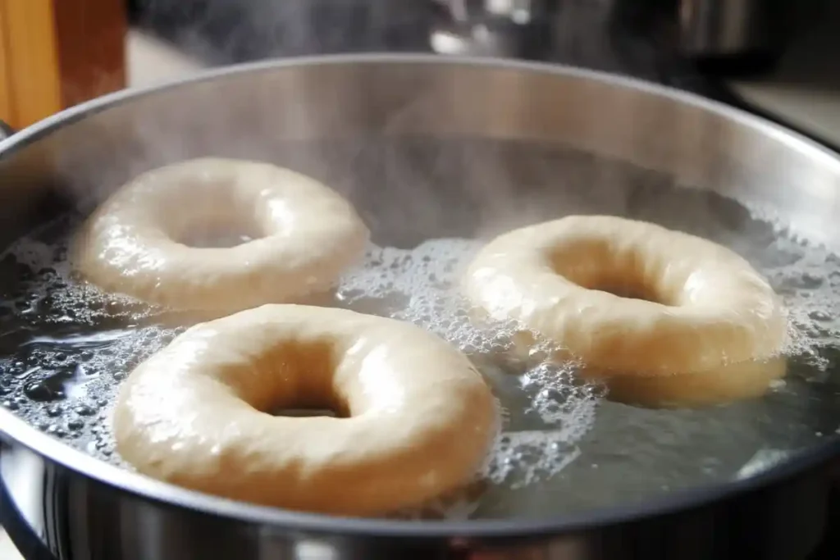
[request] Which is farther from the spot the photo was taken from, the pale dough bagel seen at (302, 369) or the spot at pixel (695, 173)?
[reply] Between the pale dough bagel seen at (302, 369) and the spot at pixel (695, 173), the greater distance from the camera belongs to the spot at pixel (695, 173).
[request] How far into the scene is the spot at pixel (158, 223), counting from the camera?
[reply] The camera depth at the spot at pixel (158, 223) is 50.4 centimetres.
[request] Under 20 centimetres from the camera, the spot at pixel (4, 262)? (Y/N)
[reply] N
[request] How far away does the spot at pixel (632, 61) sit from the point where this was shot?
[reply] The estimated depth of the spot at pixel (632, 61) from the camera is 63.8 centimetres.
